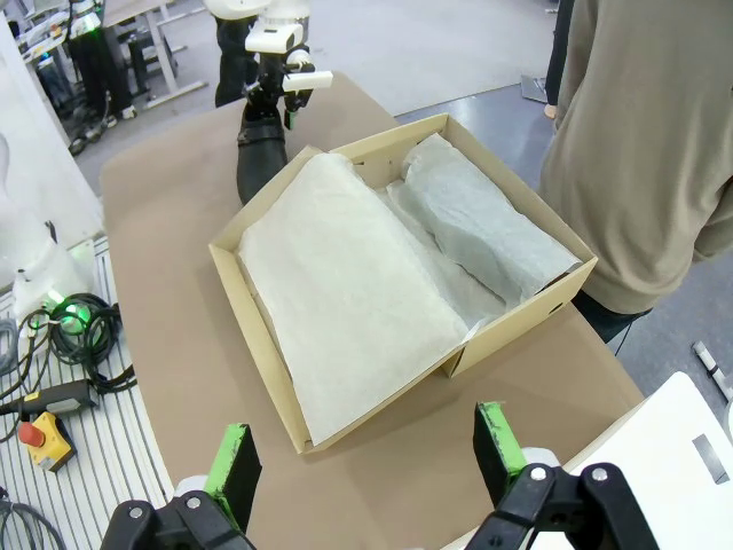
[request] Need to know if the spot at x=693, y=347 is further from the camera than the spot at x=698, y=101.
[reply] Yes
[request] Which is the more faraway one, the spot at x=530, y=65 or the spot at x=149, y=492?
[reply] The spot at x=530, y=65
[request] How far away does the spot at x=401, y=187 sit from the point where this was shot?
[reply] 62.2 cm
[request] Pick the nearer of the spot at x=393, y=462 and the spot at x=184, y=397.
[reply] The spot at x=393, y=462
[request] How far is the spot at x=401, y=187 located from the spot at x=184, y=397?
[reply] 43.8 cm
